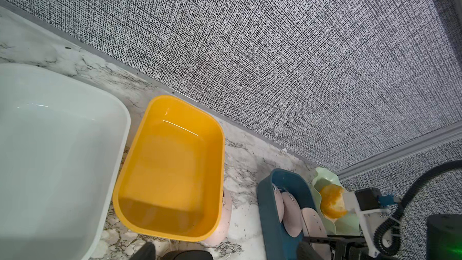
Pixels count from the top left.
### Forward gap along the tool axis between gripper tips and the white mouse seen at (x=293, y=218)? A rough figure will do. Tell me briefly.
Close to 9 inches.

### Robot self-check: advance 3.2 inches in gripper direction; still short of the yellow tub seen at (x=168, y=186)?
yes

### Is the target, the white mouse seen at (x=293, y=218), left or right of where the fingers are? Tell me briefly.
Right, that's it.

### The yellow tub seen at (x=168, y=186), left or right of the fingertips, and how much? A rough figure will do. Tell me briefly.
Around 4 inches left.

